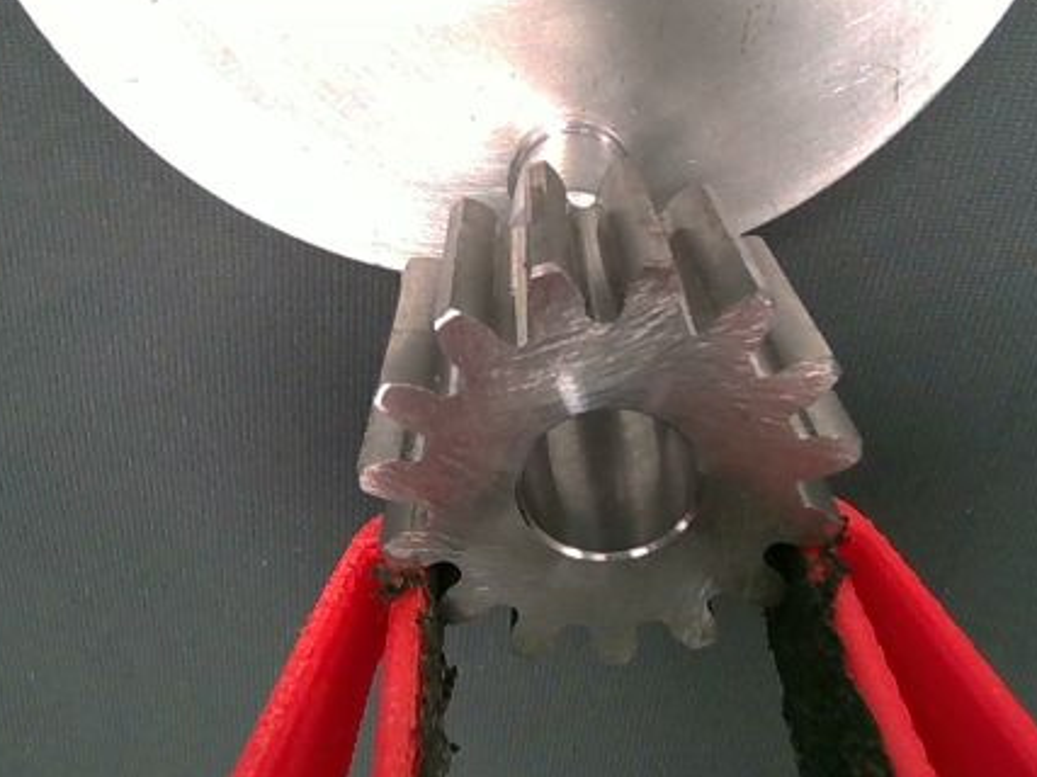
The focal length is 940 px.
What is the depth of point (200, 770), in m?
0.19
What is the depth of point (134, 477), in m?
0.16
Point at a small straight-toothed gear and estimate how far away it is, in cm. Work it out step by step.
Position in the image: (516, 477)
Opposite edges: (436, 260), (773, 597)
Size in pixels = sqrt((773 - 436)^2 + (597 - 260)^2) = 477 px
Actual size ≈ 4.1 cm
Distance from the camera = focal length * actual size / size in pixels = 940 * 4.1 / 477 = 8.1 cm
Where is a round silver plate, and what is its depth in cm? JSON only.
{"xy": [348, 76], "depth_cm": 11.9}
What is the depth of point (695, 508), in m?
0.08
